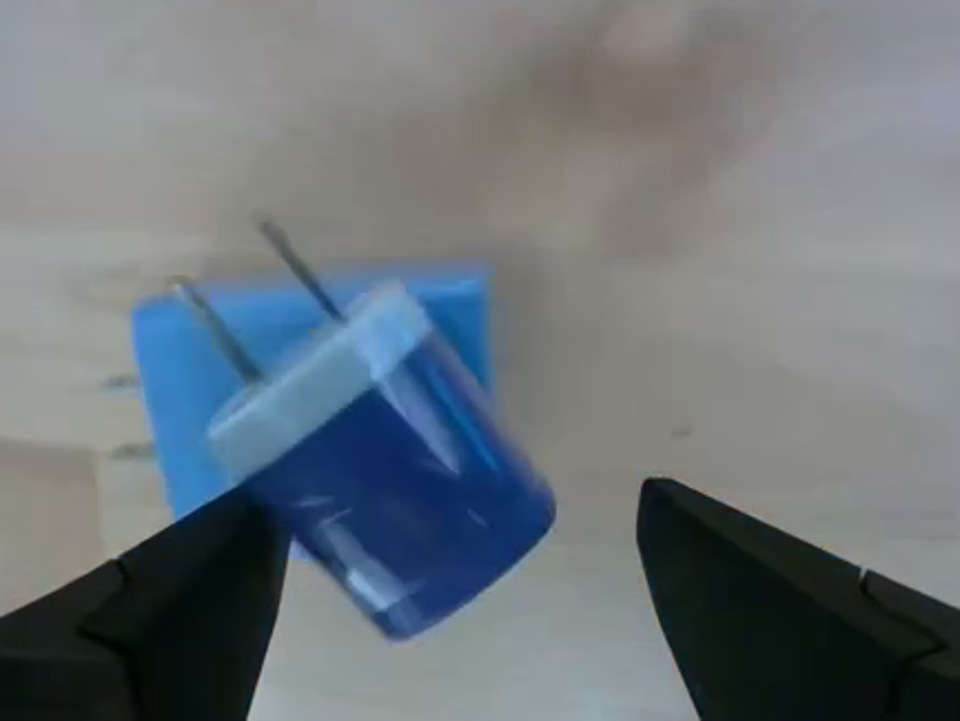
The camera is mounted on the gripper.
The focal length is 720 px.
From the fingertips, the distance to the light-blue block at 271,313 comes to 2 inches.
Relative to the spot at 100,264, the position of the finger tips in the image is lower.
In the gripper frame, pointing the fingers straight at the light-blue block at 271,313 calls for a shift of 1 inch left and 1 inch up.
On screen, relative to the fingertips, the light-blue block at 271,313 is higher.
